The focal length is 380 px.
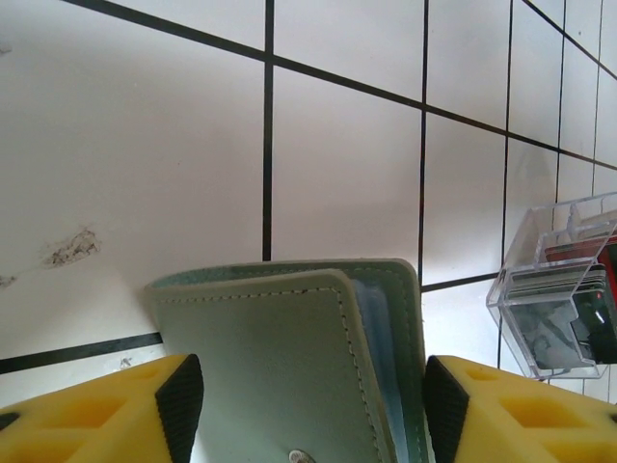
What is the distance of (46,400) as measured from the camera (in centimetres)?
6.9

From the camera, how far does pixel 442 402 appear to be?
82 millimetres

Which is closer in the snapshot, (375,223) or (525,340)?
(375,223)

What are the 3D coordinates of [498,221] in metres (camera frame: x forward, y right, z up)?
(0.266, 0.135, 0.009)

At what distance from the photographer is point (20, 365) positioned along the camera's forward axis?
0.101m

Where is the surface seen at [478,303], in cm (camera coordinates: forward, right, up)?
(25.3, 11.5, -4.6)

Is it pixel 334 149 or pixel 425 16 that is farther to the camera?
pixel 425 16

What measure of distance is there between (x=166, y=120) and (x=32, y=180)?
42 mm

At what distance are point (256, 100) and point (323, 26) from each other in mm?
49

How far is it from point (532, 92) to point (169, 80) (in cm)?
28.4

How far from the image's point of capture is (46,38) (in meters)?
0.101

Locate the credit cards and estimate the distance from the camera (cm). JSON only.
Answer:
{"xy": [570, 289], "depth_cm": 23.3}

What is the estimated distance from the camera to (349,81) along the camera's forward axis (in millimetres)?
171

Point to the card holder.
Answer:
(280, 347)

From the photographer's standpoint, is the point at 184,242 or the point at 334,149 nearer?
the point at 184,242

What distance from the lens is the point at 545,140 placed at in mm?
311

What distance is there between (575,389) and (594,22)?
1.209 feet

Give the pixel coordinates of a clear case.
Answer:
(516,289)

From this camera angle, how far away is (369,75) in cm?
17.9

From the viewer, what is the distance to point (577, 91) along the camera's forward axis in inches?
13.94
